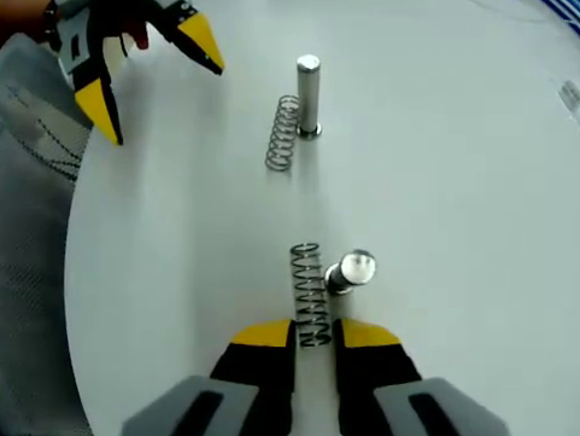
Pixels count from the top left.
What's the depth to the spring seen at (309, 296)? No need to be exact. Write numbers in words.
thirteen centimetres
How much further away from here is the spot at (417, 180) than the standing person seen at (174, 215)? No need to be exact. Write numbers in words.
not in frame
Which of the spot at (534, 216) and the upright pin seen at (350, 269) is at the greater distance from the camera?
the spot at (534, 216)
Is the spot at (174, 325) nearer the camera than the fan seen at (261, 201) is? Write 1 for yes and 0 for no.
not in the image
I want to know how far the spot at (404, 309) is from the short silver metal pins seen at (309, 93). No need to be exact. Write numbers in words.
thirteen centimetres
